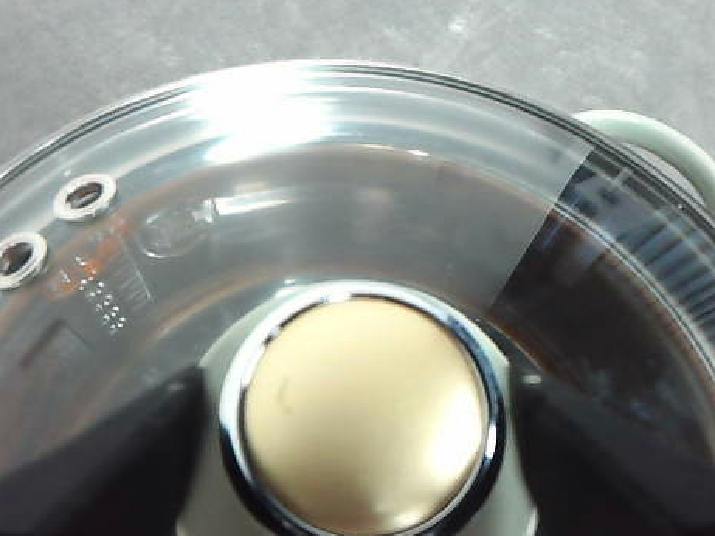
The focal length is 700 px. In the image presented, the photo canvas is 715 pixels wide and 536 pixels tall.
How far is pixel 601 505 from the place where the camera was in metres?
0.096

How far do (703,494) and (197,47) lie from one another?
0.366m

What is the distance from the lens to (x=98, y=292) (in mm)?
194

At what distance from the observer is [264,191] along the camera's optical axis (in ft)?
0.685

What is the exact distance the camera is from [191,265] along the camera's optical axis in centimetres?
20.4

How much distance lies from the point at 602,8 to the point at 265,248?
1.021ft

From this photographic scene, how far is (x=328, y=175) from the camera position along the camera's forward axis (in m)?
0.211

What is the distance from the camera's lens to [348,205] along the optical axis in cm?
21.4

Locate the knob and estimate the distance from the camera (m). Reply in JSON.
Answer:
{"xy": [368, 412], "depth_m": 0.110}

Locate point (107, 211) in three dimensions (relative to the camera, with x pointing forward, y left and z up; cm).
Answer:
(19.2, 6.8, 1.6)

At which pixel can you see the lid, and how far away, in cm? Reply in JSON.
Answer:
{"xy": [315, 180], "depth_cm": 21.1}

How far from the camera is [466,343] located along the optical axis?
0.118 metres

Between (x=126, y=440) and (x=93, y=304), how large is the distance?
0.103 metres

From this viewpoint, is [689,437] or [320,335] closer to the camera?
[320,335]

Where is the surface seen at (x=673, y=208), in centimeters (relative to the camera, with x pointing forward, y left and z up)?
(19.8, -8.9, 1.7)

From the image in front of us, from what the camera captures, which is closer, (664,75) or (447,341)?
(447,341)

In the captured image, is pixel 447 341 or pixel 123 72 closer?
pixel 447 341

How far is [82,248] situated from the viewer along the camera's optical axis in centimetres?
19.0

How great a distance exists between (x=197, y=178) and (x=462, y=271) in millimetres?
85
